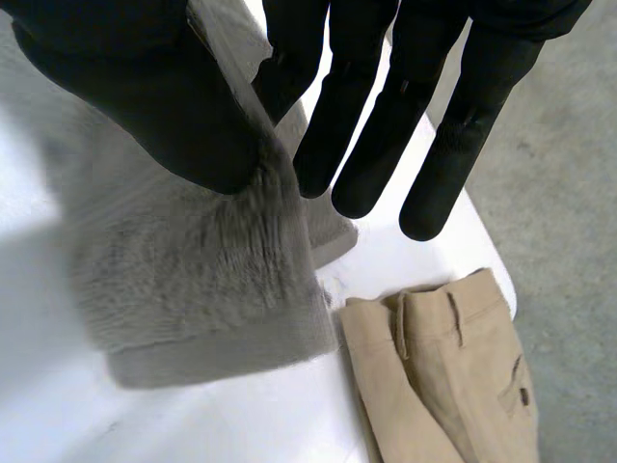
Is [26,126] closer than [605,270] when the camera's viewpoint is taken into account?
Yes

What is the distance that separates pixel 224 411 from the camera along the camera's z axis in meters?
0.24

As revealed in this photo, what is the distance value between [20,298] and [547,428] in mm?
867

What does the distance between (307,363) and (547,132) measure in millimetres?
485

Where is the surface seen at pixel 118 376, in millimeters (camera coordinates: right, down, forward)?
(-102, 81, 206)

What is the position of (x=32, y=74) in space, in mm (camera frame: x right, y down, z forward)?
(-160, -90, 221)

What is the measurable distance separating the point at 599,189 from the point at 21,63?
0.65 meters

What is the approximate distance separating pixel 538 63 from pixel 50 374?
24.67 inches

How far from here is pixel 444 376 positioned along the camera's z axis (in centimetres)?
28.7

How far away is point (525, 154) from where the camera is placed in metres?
0.56

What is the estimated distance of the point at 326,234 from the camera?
0.35 m

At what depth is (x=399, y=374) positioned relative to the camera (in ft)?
0.93

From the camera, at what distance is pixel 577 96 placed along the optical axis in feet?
1.64

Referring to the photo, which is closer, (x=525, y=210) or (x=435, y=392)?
(x=435, y=392)

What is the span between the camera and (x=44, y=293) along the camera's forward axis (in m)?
0.20

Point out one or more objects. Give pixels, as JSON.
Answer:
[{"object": "towel", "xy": [192, 281]}]

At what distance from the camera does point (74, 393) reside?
0.19 meters

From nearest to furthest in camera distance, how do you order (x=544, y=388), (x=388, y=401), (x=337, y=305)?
(x=388, y=401), (x=337, y=305), (x=544, y=388)
